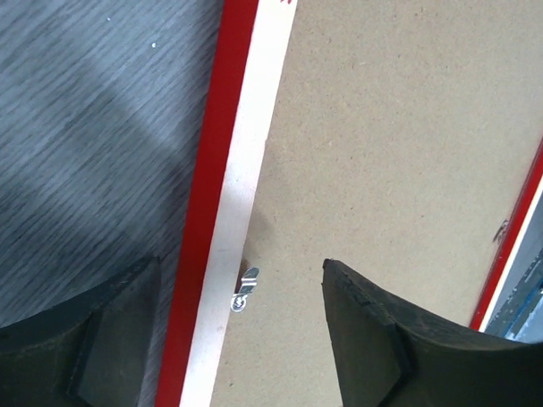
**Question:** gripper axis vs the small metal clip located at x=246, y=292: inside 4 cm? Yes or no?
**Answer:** yes

